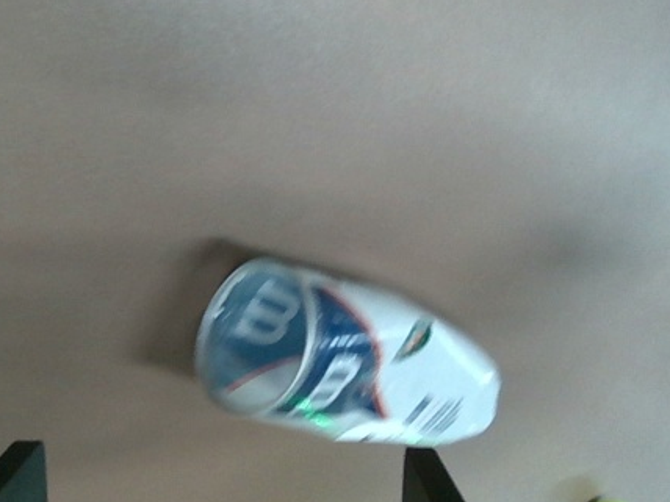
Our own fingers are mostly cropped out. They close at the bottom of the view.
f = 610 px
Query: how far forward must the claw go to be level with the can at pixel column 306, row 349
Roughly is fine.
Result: 0.13 m
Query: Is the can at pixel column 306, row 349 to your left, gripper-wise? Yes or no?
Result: No
